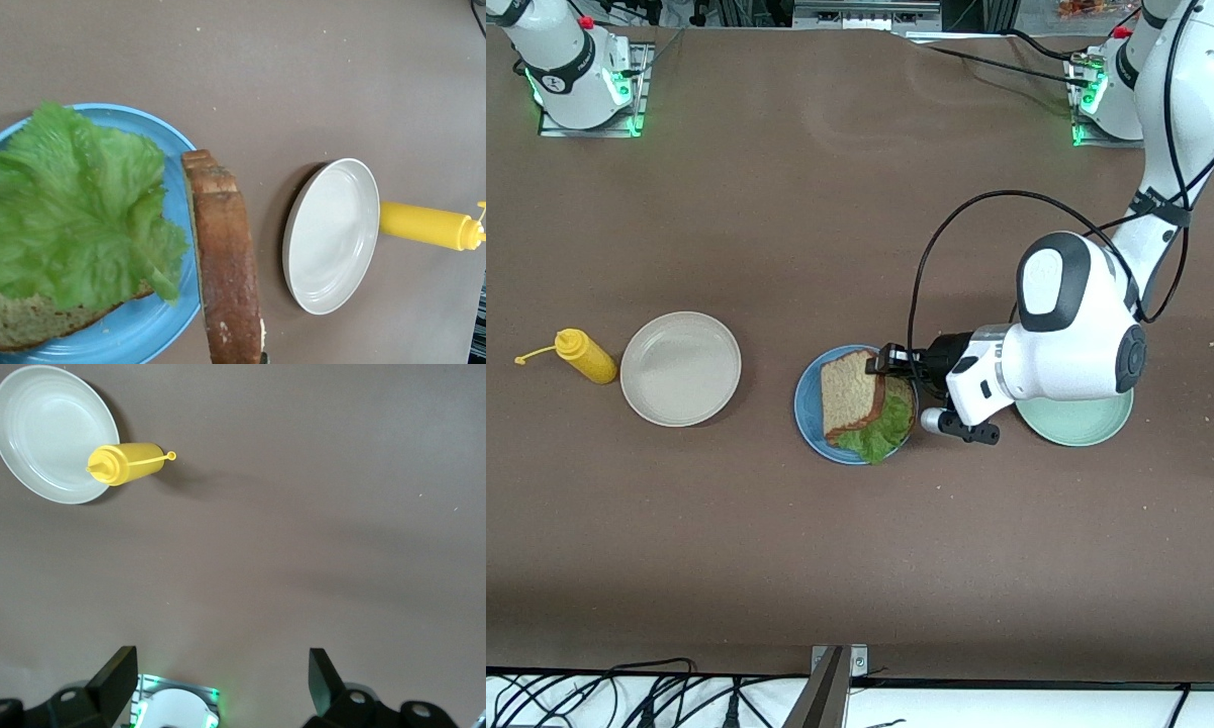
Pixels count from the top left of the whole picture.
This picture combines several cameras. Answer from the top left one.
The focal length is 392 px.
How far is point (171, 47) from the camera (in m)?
0.31
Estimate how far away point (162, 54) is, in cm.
30.1
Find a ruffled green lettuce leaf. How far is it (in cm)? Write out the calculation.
Pixel: (69, 218)
Edges: (60, 310), (95, 124)
Size in the image = √((95 − 60)² + (310 − 124)²) = 189 px
Actual size ≈ 9.7 cm
Distance = focal length × actual size ÷ size in the image = 392 × 9.7 ÷ 189 = 20.1 cm
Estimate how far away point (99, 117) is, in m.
0.26
